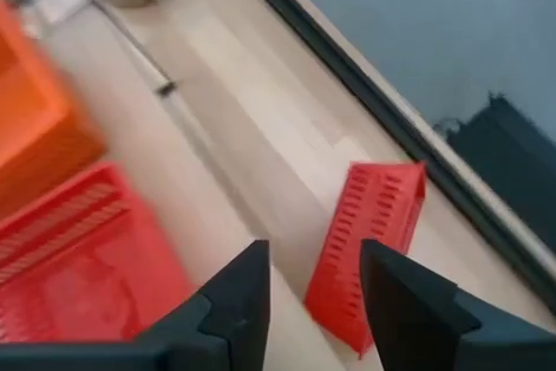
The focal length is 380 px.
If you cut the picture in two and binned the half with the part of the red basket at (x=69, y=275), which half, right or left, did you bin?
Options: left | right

left

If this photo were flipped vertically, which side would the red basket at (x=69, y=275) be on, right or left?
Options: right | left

left

